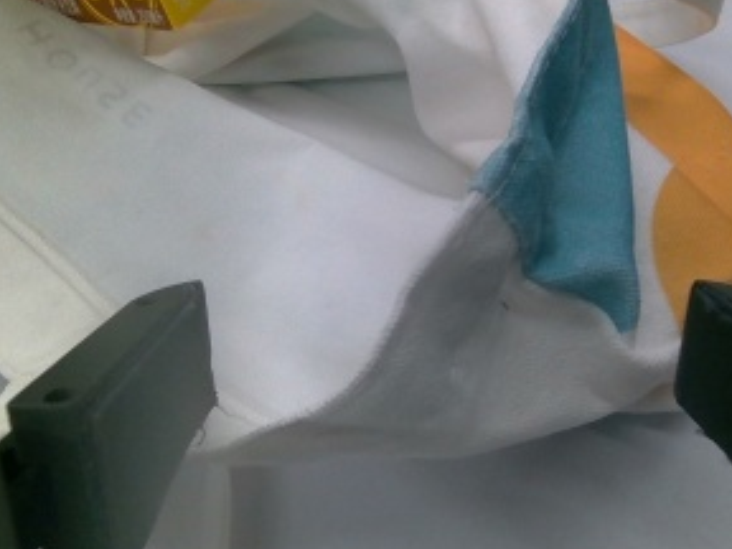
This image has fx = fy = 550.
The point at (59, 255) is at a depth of 15.8 cm.
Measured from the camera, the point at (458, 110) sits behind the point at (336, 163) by 2.7 cm.
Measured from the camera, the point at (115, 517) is 6.7 cm away.
